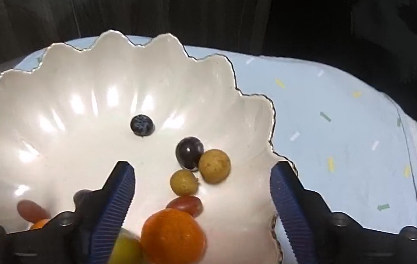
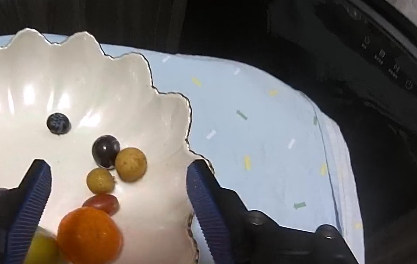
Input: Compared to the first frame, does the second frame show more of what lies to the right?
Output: yes
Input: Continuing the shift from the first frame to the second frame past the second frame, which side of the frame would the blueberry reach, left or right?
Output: left
